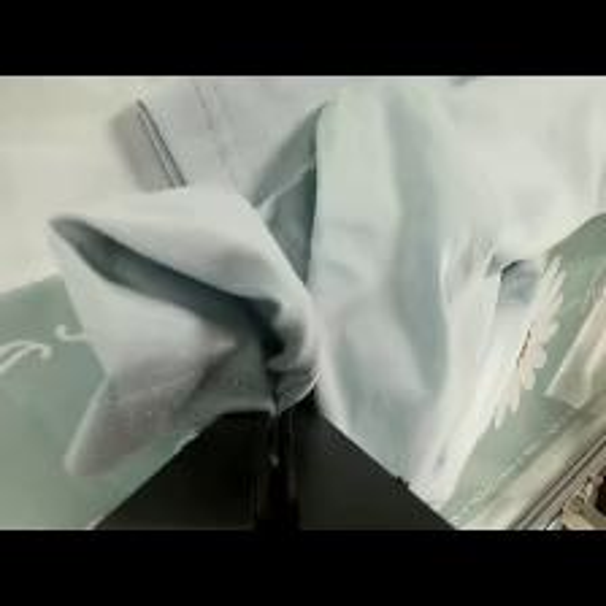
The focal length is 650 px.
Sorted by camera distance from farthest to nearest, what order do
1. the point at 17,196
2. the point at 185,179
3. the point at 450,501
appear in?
the point at 450,501 → the point at 185,179 → the point at 17,196

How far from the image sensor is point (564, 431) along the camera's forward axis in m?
0.510

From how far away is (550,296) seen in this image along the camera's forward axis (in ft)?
1.333

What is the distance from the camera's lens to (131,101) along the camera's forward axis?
17.1 centimetres

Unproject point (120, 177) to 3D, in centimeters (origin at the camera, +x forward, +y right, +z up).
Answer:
(17.6, -4.4, 3.7)

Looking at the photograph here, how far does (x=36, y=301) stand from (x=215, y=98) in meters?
0.077

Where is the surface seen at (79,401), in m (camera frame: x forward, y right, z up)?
(0.189, -0.059, -0.026)

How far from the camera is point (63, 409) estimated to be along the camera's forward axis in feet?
0.609

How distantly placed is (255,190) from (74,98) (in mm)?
64

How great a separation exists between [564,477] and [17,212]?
521 millimetres

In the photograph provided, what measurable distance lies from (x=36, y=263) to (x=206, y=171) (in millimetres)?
57

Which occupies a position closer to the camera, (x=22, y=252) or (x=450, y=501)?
(x=22, y=252)

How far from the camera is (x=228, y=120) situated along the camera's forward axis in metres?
0.194

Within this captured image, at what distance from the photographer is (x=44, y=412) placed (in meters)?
0.182

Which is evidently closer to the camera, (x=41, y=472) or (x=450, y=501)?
(x=41, y=472)

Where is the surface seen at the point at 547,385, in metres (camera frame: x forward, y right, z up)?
(0.453, 0.185, -0.050)

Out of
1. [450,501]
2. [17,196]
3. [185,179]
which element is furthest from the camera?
[450,501]

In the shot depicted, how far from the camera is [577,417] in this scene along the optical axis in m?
0.525

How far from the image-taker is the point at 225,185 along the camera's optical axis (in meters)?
0.199

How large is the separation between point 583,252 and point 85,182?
1.154 ft

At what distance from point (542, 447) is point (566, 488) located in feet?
0.321

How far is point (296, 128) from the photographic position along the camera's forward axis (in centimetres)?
21.0
